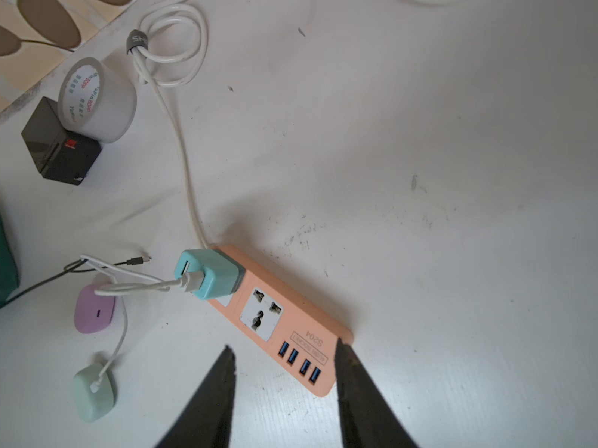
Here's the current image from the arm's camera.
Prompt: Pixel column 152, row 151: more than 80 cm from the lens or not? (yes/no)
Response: no

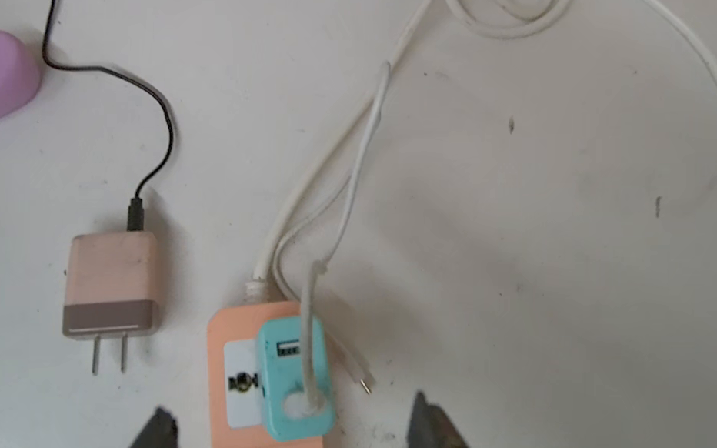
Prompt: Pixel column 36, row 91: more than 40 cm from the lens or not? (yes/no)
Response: no

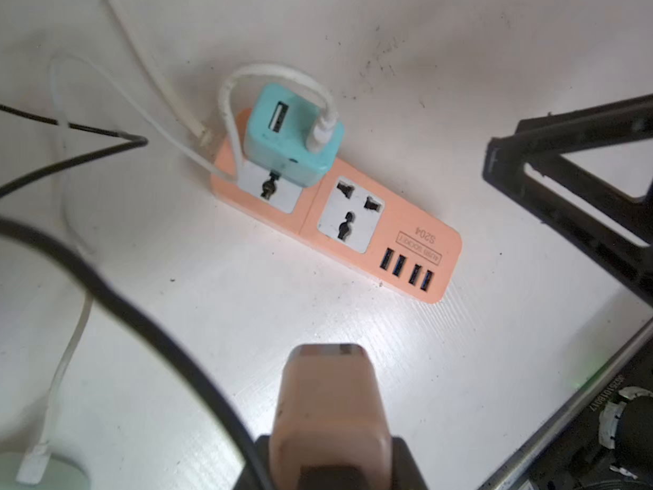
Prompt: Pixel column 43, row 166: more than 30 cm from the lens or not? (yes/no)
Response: no

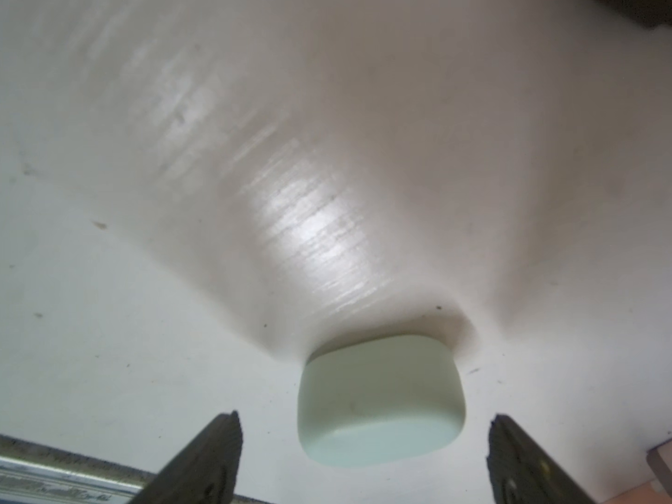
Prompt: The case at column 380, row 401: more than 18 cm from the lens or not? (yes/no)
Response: no

